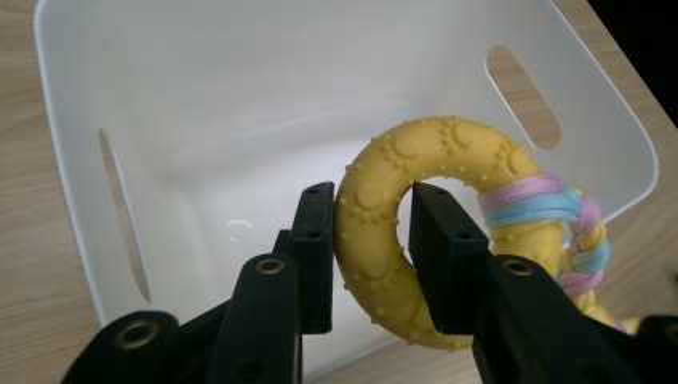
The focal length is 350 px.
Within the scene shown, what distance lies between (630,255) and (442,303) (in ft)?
1.240

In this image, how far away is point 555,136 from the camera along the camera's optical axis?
1.244 ft

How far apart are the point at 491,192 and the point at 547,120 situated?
35.6cm

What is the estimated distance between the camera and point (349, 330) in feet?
0.824

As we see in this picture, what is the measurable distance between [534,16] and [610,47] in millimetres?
361

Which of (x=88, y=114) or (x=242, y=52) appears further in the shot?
(x=242, y=52)

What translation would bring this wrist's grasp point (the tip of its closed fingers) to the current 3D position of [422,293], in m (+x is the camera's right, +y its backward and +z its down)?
(0.013, 0.021, 0.020)

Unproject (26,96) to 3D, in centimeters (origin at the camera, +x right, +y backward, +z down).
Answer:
(-23.7, -26.1, -7.2)

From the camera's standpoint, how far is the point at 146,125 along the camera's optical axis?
21.9 cm

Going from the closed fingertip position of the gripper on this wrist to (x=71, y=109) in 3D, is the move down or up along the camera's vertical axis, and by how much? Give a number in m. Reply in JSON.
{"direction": "up", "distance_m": 0.038}

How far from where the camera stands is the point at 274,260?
7.3cm

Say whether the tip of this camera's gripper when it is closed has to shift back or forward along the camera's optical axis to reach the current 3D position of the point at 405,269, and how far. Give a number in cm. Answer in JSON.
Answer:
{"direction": "back", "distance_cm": 2.0}

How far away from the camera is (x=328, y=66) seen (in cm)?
26.2

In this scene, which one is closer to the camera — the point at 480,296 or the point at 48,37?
the point at 480,296

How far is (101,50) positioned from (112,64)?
0.013 metres

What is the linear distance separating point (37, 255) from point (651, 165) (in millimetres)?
365

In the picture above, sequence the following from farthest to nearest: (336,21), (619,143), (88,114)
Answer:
(336,21), (619,143), (88,114)

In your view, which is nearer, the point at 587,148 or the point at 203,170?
the point at 587,148

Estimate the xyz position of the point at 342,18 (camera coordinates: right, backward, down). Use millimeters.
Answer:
(2, -230, -115)

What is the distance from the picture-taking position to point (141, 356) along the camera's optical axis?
52mm

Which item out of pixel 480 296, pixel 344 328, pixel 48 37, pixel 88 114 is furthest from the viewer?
pixel 344 328

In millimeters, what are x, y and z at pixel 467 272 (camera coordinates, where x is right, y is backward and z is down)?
(28, -75, 17)

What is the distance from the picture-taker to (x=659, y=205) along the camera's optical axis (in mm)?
378

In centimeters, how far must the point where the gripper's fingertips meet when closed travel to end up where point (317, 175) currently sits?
18.0

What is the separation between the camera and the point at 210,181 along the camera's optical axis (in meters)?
0.264

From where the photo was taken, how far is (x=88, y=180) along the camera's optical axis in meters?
0.125

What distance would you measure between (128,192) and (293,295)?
0.484ft
